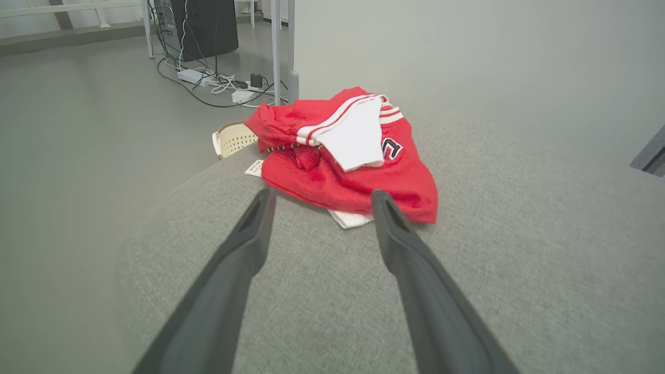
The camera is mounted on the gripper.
Depth comparison of the spot at pixel x=184, y=107 and the spot at pixel x=327, y=165: the farther is the spot at pixel x=184, y=107.
The spot at pixel x=406, y=338 is at a depth of 15.4 centimetres.
Measured from the camera, the spot at pixel x=199, y=303 is 6.0 centimetres away.
Measured from the camera, the spot at pixel x=419, y=42 is 69.1 centimetres away.
The estimated depth of the spot at pixel x=106, y=67 from the camera is 171.0 centimetres.
The estimated distance from the spot at pixel x=106, y=67 to the spot at pixel x=264, y=310 is 233.7 centimetres.
The range from the camera to the spot at pixel x=264, y=310 is 16.5 centimetres.
